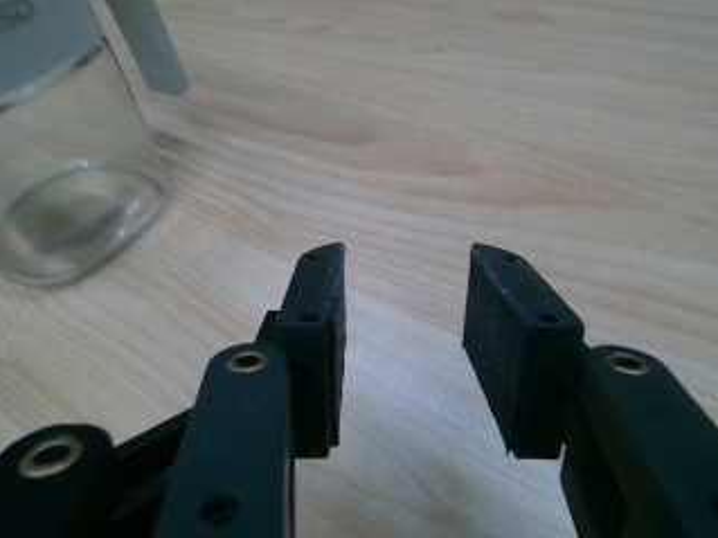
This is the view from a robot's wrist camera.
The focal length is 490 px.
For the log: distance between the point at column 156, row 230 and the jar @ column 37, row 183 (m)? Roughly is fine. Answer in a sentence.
A string stretched from the point at column 156, row 230 to the jar @ column 37, row 183 would measure 0.05 m.

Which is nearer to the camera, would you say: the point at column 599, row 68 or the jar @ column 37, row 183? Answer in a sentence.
Between the point at column 599, row 68 and the jar @ column 37, row 183, the one closer to the camera is the jar @ column 37, row 183.

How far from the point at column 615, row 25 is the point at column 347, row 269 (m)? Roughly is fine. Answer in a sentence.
Going straight from the point at column 347, row 269 to the point at column 615, row 25 covers 0.25 m.

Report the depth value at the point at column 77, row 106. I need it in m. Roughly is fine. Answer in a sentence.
The point at column 77, row 106 has a depth from the camera of 0.18 m.

